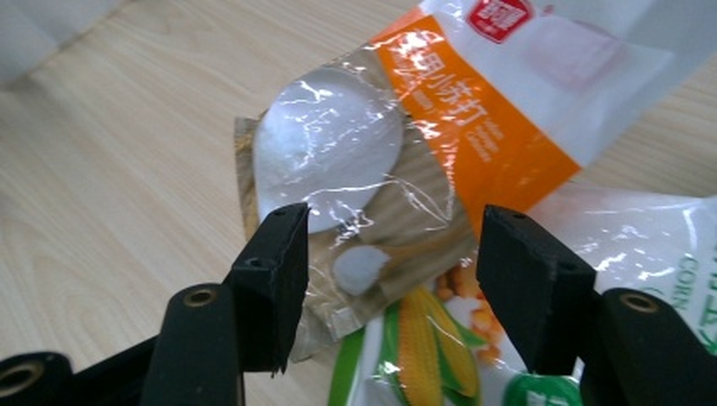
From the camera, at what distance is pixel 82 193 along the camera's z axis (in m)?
0.228

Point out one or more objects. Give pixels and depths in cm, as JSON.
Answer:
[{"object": "green corn packet", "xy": [423, 337], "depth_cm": 12.9}]

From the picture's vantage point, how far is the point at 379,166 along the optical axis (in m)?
0.158

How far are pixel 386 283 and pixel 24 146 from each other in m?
0.278

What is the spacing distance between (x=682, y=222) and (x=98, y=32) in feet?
1.325

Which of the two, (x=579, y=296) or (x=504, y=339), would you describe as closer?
(x=579, y=296)

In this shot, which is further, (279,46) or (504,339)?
(279,46)

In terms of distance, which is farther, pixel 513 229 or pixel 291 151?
pixel 291 151

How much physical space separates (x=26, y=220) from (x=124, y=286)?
0.298 ft

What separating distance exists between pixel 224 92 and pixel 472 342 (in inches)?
8.81

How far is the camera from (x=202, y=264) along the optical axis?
19.5 centimetres

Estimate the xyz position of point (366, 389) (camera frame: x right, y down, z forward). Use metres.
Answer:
(0.003, 0.066, 0.129)

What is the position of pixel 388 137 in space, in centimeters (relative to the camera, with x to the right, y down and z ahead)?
(1.4, -3.0, 16.4)

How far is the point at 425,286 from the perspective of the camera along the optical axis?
138 mm

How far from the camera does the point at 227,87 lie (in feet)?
0.842

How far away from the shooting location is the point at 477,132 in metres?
0.147

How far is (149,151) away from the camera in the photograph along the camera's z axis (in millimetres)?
238

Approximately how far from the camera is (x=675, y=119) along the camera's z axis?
7.87 inches
